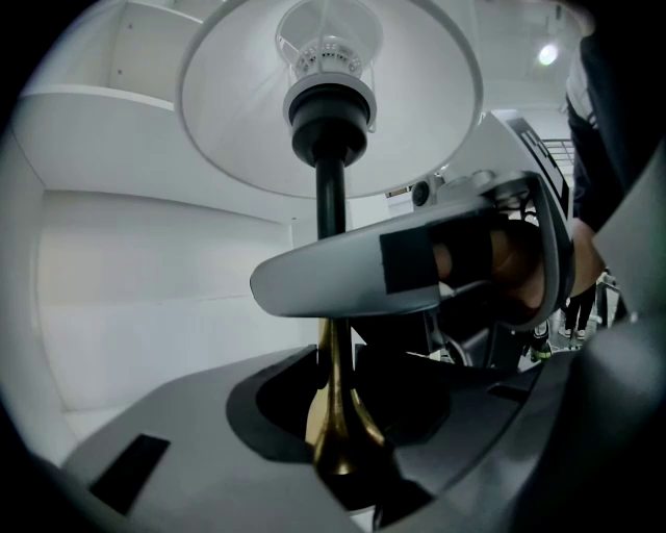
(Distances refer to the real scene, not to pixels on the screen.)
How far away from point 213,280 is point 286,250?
9.69 inches

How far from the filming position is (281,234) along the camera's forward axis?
50.6cm

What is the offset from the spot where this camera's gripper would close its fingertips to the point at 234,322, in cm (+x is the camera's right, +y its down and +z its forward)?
(-26.5, 8.9, 24.4)

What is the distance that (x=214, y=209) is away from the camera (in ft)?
1.111

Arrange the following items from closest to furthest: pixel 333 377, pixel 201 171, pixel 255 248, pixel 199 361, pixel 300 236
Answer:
pixel 333 377, pixel 201 171, pixel 199 361, pixel 255 248, pixel 300 236

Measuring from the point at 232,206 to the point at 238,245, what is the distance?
0.104 meters

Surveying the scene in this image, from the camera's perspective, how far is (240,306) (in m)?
0.374

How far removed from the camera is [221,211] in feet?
1.156

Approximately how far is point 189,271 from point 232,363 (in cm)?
25.2

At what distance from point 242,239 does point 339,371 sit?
430mm

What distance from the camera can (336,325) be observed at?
9.3cm

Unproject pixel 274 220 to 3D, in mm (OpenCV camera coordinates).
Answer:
(-193, -153, 477)

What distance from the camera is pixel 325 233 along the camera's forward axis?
89mm

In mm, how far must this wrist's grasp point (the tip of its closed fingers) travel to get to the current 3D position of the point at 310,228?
413

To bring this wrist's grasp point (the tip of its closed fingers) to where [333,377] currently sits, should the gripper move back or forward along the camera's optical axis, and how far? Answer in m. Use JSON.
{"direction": "back", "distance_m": 0.020}

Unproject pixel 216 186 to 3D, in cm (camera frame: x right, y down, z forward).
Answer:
(-24.0, -16.5, 25.7)

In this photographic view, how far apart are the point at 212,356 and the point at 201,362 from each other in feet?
0.104

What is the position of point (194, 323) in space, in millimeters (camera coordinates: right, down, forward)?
(-317, 127, 274)

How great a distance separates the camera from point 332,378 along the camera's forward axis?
0.294 feet

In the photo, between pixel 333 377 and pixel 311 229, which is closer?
pixel 333 377

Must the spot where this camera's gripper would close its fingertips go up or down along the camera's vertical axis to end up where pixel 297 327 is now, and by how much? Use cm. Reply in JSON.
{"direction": "down", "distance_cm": 15.2}

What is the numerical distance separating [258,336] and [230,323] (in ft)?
0.299

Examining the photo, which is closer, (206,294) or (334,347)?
(334,347)

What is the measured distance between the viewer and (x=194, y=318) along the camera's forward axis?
0.276 meters

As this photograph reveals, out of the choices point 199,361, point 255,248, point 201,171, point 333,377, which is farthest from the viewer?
point 255,248

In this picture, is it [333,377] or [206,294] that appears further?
[206,294]

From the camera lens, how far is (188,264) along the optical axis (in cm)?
28.2
